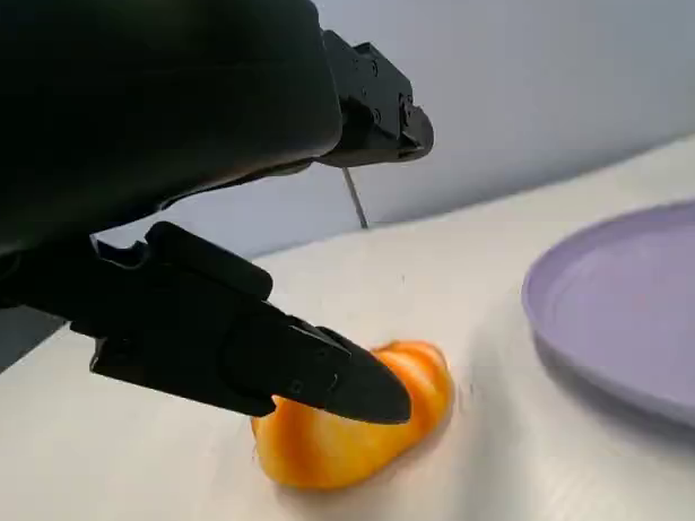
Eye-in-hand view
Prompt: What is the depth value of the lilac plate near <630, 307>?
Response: 23.3 centimeters

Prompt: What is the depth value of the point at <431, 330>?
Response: 29.6 centimeters

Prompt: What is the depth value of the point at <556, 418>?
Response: 20.1 centimeters

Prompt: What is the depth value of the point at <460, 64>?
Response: 40.2 centimeters

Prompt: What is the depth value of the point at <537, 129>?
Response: 41.8 centimeters

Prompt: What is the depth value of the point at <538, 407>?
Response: 21.0 centimeters

